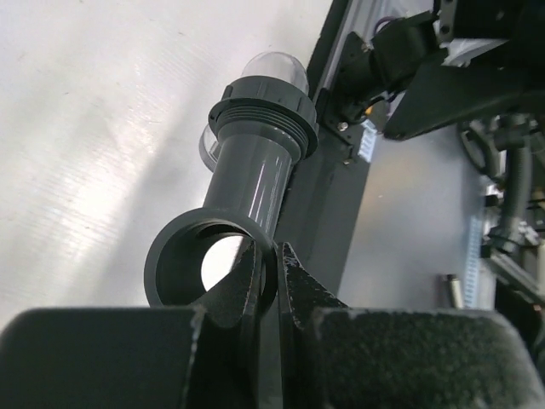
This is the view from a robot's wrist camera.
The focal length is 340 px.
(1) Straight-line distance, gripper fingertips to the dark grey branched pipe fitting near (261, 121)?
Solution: roughly 7.6 cm
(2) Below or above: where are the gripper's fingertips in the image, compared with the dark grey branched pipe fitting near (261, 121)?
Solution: below
